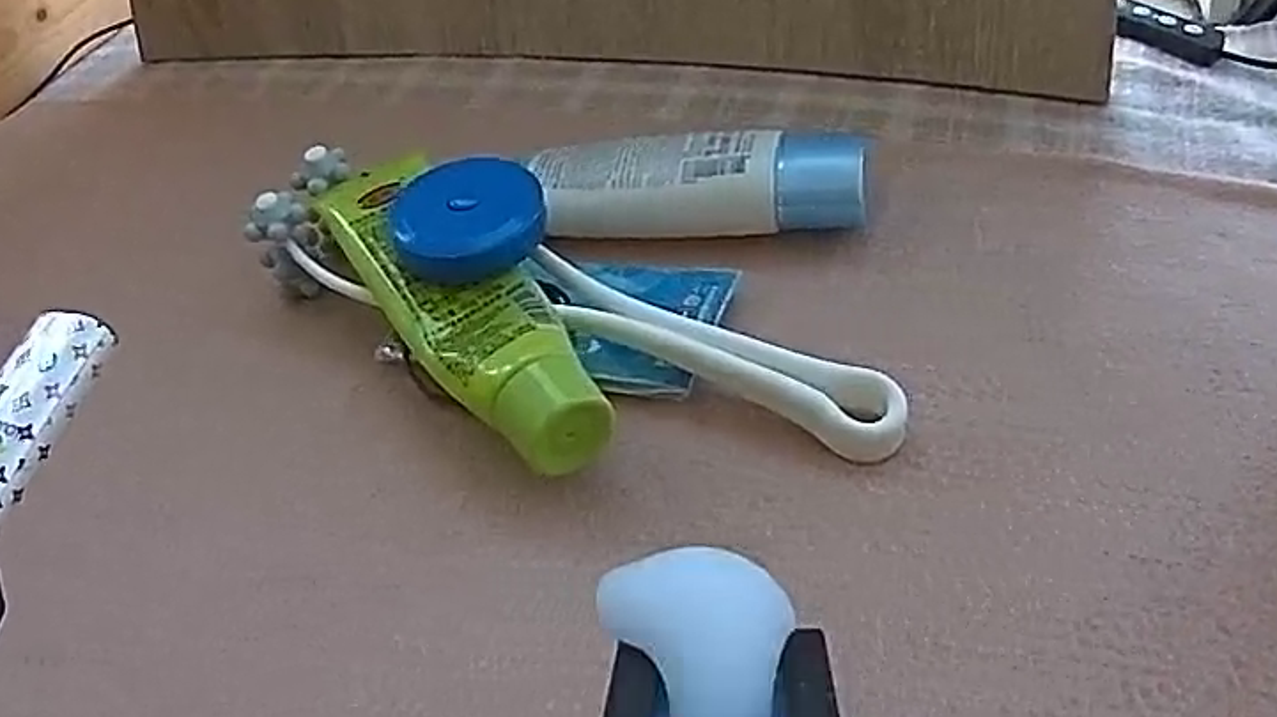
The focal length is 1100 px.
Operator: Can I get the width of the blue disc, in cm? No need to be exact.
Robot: 5 centimetres
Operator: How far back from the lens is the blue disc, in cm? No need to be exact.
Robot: 32 centimetres
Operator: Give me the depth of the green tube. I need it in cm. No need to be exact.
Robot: 30 centimetres
